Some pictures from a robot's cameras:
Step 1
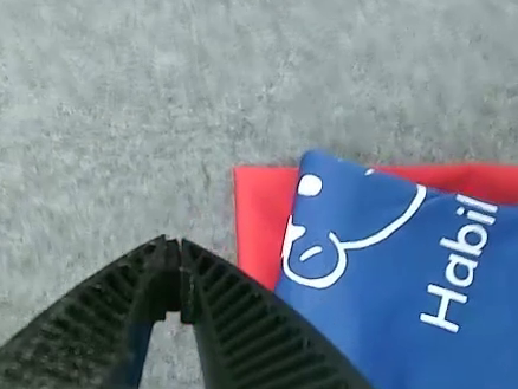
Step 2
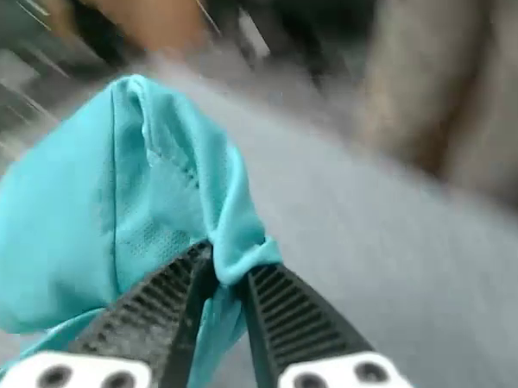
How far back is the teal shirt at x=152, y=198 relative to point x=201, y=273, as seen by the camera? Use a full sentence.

Seen from the camera, the teal shirt at x=152, y=198 lies further off than point x=201, y=273 by about 3.7 cm.

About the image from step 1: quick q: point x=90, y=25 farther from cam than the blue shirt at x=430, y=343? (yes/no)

Yes

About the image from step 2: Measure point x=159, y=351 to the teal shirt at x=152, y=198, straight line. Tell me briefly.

Point x=159, y=351 and the teal shirt at x=152, y=198 are 7.7 cm apart.

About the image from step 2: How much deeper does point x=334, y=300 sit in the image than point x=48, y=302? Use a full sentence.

The distance from the camera to point x=334, y=300 minus the distance to point x=48, y=302 comes out to 20.0 cm.

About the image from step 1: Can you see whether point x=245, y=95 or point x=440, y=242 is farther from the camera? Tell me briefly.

For point x=245, y=95 versus point x=440, y=242, the deeper object is point x=245, y=95.

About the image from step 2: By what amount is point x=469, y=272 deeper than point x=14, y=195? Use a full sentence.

Seen from the camera, point x=469, y=272 lies further off than point x=14, y=195 by about 19.7 cm.

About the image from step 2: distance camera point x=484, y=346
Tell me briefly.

The distance between the lens and point x=484, y=346 is 32.1 cm.

